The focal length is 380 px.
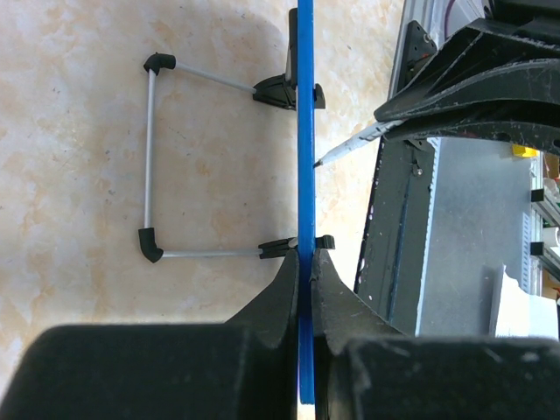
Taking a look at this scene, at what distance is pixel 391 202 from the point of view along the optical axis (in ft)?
1.55

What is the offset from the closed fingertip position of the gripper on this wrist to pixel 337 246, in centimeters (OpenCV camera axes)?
(5.1, 2.0, 25.6)

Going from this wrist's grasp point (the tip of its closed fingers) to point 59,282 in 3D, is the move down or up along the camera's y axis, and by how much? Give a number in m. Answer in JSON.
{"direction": "down", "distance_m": 0.026}

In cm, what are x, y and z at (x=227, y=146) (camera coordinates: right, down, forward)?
(-4.5, -5.5, 33.4)

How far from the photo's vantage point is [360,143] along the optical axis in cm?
26.0

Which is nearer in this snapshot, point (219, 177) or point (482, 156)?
point (219, 177)

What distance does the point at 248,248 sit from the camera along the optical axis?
13.19 inches

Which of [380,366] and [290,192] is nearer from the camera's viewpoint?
[380,366]

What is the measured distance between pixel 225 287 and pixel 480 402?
298 mm

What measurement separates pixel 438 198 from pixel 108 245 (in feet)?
1.49

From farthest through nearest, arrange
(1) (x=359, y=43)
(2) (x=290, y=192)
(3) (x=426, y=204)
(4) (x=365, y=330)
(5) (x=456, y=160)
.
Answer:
(5) (x=456, y=160)
(3) (x=426, y=204)
(1) (x=359, y=43)
(2) (x=290, y=192)
(4) (x=365, y=330)

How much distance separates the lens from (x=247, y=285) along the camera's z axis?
1.081ft

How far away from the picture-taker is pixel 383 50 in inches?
19.97

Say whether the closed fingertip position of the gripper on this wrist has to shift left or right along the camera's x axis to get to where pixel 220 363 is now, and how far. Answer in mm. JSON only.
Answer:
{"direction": "left", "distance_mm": 16}

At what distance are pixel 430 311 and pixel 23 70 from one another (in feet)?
1.62

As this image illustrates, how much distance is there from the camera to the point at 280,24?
390 mm

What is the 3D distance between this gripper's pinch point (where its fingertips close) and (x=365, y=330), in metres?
0.07

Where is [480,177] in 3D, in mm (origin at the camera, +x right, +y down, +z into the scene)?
(360, -59, 650)

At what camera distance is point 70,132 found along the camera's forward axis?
0.850ft

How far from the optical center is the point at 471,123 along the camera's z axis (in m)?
0.22

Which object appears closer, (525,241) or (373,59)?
(373,59)

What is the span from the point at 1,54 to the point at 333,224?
0.989ft

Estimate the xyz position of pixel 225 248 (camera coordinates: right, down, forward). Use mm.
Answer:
(-45, 32, 321)

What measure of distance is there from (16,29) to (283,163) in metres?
0.22

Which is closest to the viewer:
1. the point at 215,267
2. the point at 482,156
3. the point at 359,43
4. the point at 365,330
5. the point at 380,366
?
the point at 380,366

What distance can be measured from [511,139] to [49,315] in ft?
0.97

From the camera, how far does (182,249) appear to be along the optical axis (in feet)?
0.98
